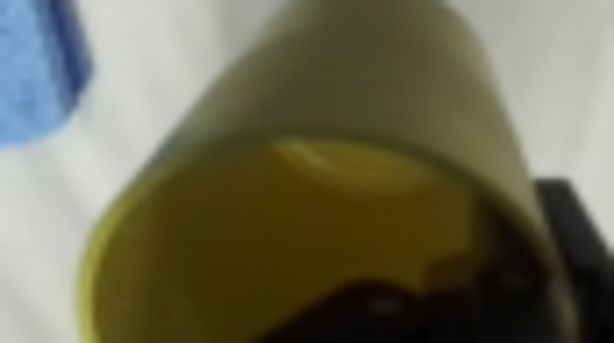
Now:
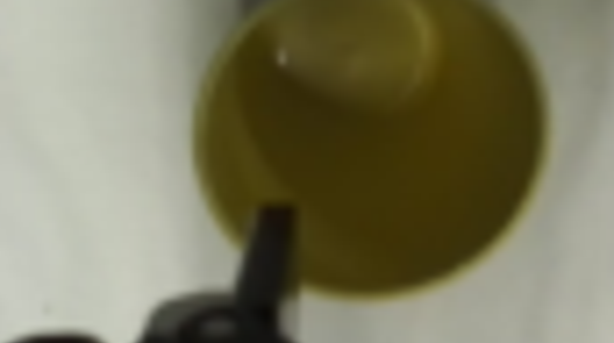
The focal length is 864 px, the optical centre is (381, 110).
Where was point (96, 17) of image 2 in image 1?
out of view
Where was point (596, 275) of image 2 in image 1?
out of view
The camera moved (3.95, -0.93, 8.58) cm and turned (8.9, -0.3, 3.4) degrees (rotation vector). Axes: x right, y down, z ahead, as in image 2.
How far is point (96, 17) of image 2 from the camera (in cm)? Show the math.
Match in image 1: out of view, so can't triangulate
Depth ~ 25.8 cm
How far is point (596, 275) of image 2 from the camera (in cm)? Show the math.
Match in image 1: out of view, so can't triangulate
Depth ~ 30.0 cm
